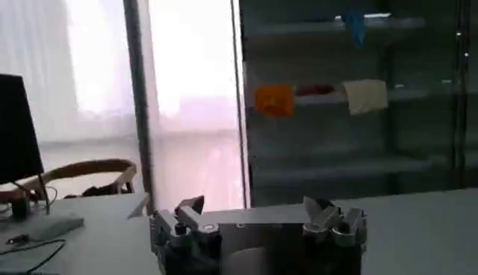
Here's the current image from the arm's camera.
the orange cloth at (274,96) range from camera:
114.6cm
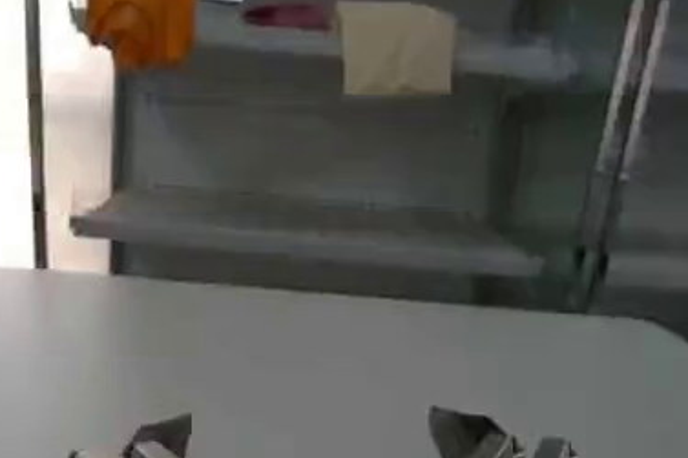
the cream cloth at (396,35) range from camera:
104.9cm
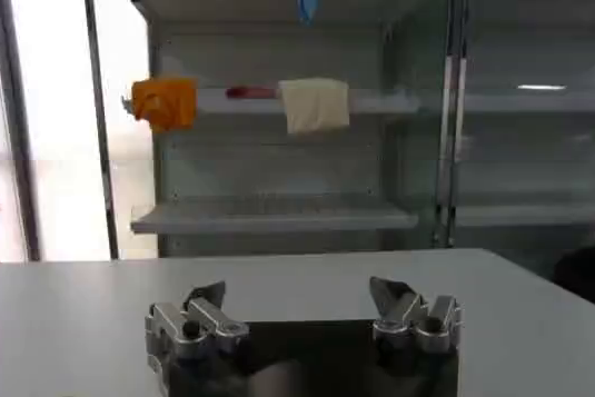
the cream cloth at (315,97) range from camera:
110.4cm
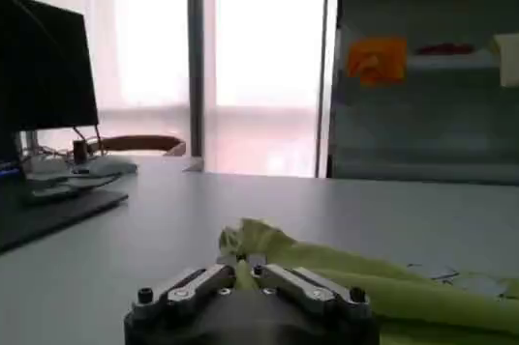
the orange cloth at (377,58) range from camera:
105.2cm
